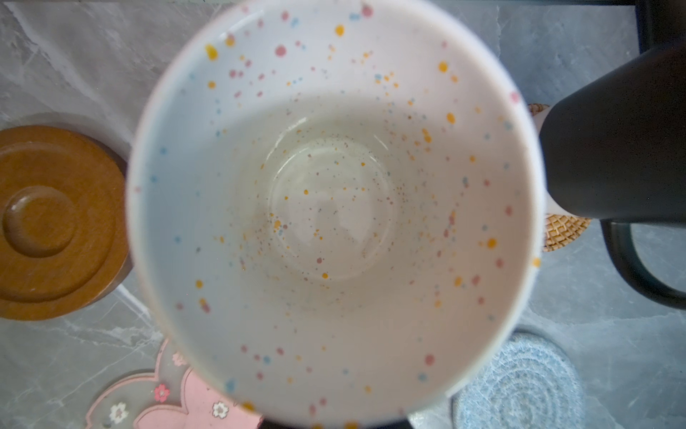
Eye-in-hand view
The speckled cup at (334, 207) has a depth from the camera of 138 mm.
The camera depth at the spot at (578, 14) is 200 mm.
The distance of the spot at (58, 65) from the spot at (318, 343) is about 232 mm.
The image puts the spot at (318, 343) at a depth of 83 mm.
